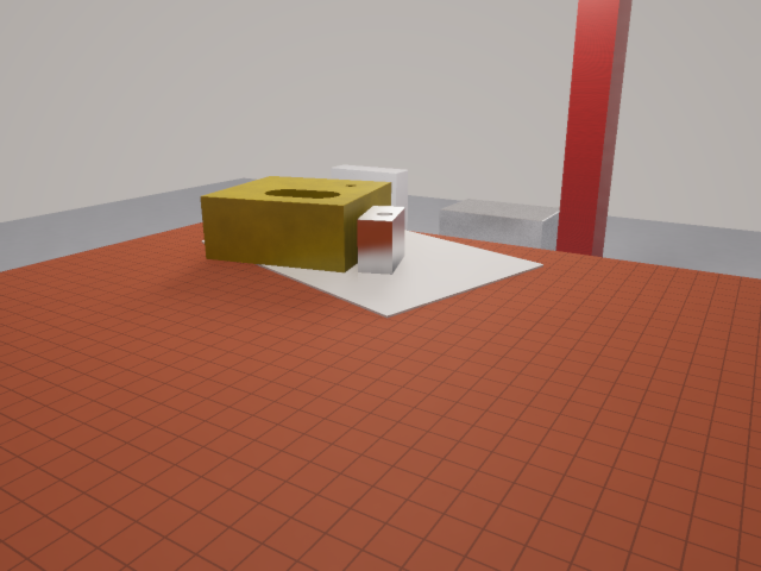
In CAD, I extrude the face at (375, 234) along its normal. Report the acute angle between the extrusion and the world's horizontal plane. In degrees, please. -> 0 deg
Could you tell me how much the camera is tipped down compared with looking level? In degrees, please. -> 18 deg
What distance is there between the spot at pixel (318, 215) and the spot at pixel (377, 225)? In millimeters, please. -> 70mm
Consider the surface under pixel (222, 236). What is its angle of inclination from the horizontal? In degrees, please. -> 90 deg
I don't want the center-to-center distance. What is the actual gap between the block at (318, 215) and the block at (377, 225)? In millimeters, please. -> 5mm
